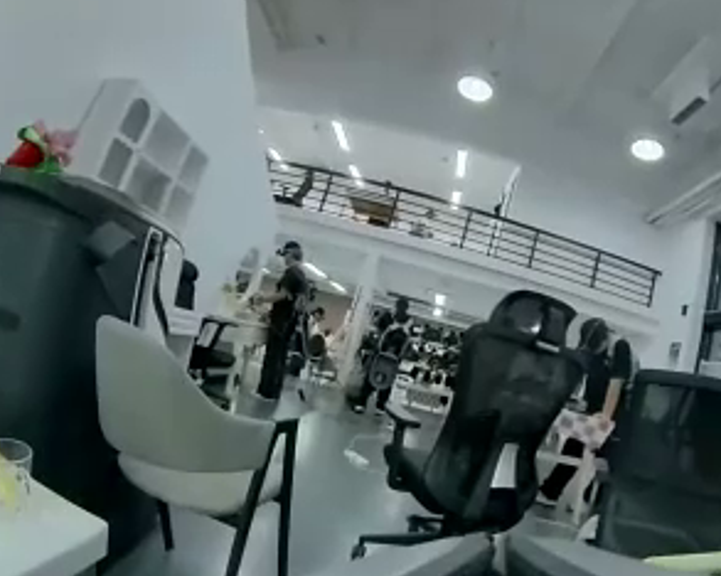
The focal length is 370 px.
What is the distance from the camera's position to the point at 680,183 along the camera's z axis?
192.28 inches

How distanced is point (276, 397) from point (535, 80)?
5.700 metres

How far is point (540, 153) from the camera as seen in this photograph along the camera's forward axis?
6.067 m

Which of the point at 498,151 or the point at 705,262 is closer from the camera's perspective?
the point at 705,262

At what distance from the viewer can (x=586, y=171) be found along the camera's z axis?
5.846 m

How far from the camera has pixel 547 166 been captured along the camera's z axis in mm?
6173

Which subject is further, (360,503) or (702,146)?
(702,146)

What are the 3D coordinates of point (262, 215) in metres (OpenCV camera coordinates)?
(-1.129, -0.826, 4.477)

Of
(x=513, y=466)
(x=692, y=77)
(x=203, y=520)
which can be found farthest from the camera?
(x=692, y=77)

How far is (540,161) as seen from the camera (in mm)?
6170

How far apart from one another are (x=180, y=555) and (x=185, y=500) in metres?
0.588

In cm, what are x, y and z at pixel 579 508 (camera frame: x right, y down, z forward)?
(137.6, 147.2, 187.8)

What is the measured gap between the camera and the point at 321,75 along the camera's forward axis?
259.53 inches

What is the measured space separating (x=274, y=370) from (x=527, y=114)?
214.15 inches

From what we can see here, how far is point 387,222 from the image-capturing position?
260.11 inches

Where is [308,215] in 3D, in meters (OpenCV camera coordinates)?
(-0.877, -1.210, 6.549)

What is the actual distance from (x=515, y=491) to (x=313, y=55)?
720.4 centimetres

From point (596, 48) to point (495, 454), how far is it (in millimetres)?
5610

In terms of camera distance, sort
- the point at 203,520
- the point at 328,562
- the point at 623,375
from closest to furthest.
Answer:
the point at 328,562 → the point at 203,520 → the point at 623,375

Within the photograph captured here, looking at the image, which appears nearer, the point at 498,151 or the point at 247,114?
the point at 247,114

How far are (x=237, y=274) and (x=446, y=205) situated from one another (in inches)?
149.21

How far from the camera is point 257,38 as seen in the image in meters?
6.382

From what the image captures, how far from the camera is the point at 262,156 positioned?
4021mm
